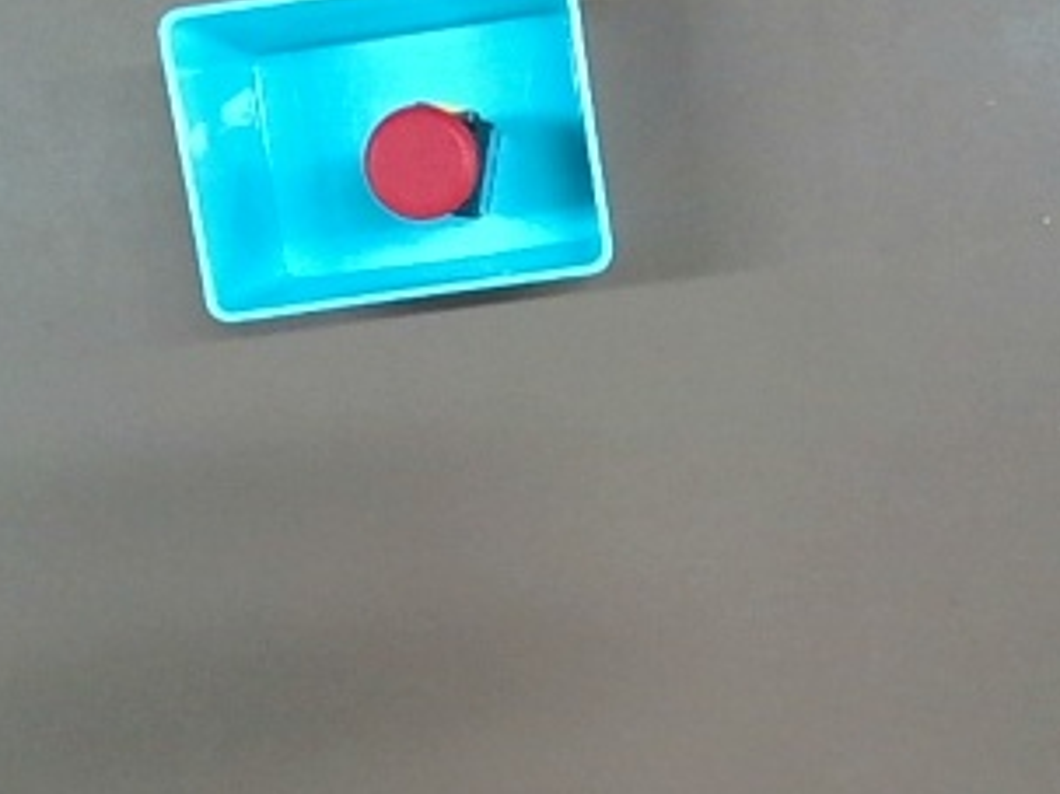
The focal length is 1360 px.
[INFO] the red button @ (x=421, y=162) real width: 3.9 centimeters
